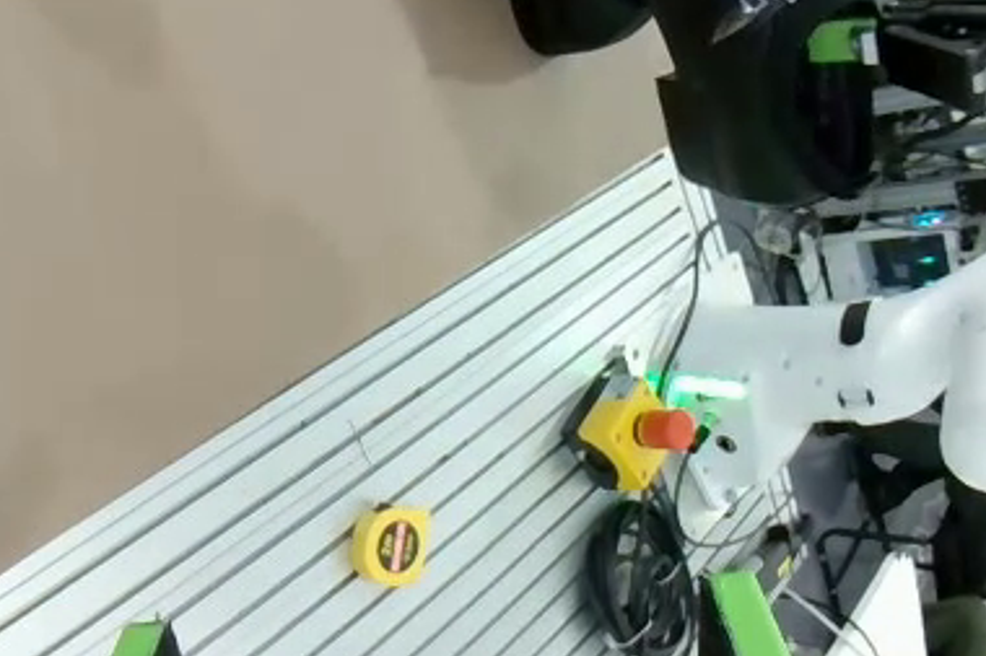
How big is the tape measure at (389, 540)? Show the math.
Physical size ≈ 6.0 cm
Endpoints: (389, 506), (389, 587)
Apparent size = 587 − 506 = 81 px
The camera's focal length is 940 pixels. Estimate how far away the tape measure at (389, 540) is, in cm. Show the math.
Distance from the camera = focal length × physical size / apparent size = 940 × 6.0 / 81 = 69.6 cm
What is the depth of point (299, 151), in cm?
49.8
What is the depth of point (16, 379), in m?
0.40
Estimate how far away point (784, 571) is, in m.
1.06
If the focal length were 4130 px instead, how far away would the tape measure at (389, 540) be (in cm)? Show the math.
Distance from the camera = focal length × physical size / apparent size = 4130 × 6.0 / 81 = 305.9 cm
